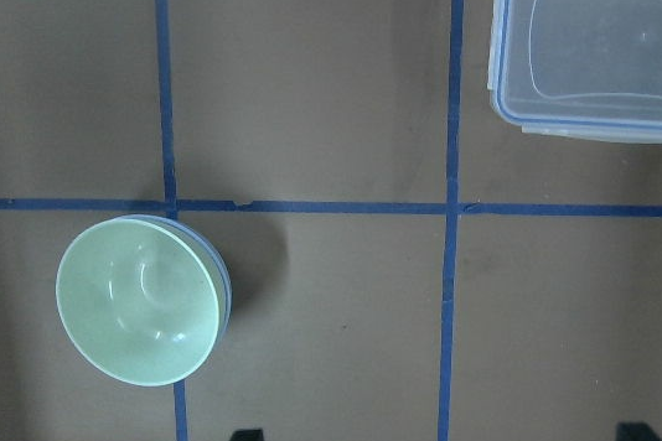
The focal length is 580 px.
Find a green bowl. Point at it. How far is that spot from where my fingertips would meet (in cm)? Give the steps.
Where the fingertips would meet: at (437, 440), depth ≈ 16.0 cm
Green bowl: at (141, 284), depth ≈ 50.1 cm
Forward = object depth − fingertip depth = 50.1 − 16.0 = 34.1 cm
Right of the fingertips ≈ -23.1 cm
Down from the fingertips ≈ -1.4 cm
Total distance = √(forward² + right² + down²) = √(34.1² + (-23.1)² + (-1.4)²) = 41.2 cm
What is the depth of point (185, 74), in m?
0.480
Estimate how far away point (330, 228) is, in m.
0.506
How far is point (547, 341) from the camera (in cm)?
52.6
